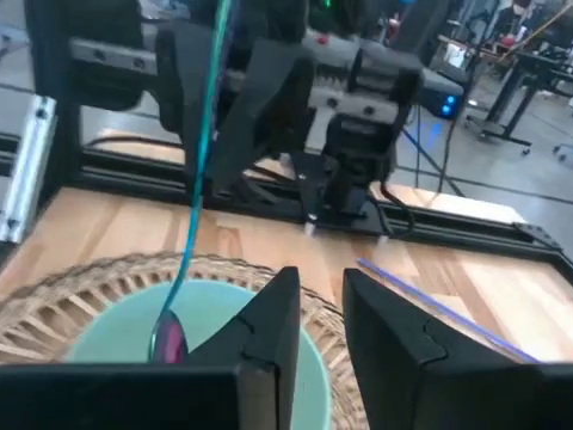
- the bowl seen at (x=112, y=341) relative offset (hand frame): left: 4.7 inches; down: 4.1 inches; forward: 4.1 inches
